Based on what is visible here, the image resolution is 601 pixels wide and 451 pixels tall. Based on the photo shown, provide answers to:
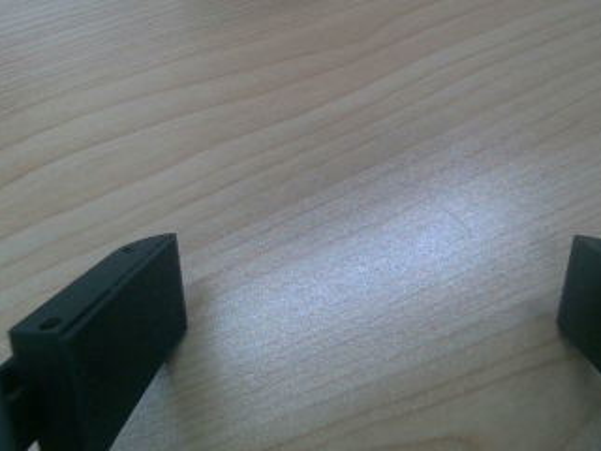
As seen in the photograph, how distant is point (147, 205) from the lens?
4.64 inches

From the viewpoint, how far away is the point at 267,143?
0.410 feet

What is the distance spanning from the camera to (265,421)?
0.299 feet

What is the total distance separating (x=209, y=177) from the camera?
12.1 cm

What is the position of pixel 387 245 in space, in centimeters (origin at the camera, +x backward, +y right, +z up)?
(-10.7, 2.3, -0.5)

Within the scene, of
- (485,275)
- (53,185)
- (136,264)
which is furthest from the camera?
(53,185)

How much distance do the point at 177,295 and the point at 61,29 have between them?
0.126 metres

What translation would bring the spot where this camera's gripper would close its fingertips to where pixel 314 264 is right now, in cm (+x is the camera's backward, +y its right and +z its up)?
(0.6, -1.6, -0.3)

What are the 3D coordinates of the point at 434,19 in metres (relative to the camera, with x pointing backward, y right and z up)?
(-0.145, 0.049, 0.076)

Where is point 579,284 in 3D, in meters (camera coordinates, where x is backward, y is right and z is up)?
(-0.075, 0.055, -0.012)

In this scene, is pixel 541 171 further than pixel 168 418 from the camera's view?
Yes

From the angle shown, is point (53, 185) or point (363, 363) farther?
point (53, 185)

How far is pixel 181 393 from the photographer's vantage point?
95 mm

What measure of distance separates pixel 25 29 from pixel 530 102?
0.180 meters

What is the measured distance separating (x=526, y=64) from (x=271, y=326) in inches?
4.74

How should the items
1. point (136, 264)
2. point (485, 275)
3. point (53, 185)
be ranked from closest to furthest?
point (136, 264) < point (485, 275) < point (53, 185)

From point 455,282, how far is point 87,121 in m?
0.121

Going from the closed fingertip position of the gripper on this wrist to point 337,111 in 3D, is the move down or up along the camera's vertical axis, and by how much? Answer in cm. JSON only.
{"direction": "up", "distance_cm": 4.3}

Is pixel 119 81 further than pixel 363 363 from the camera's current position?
Yes

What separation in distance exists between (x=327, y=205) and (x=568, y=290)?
0.062 m

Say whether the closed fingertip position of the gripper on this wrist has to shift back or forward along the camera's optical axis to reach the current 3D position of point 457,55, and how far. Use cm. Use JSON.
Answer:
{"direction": "forward", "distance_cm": 2.4}

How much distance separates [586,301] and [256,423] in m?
0.073

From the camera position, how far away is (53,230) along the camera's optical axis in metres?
0.117

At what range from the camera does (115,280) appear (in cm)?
7.1

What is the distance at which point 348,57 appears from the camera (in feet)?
0.458

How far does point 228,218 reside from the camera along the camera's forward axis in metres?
0.114

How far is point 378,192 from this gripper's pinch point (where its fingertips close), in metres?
0.017
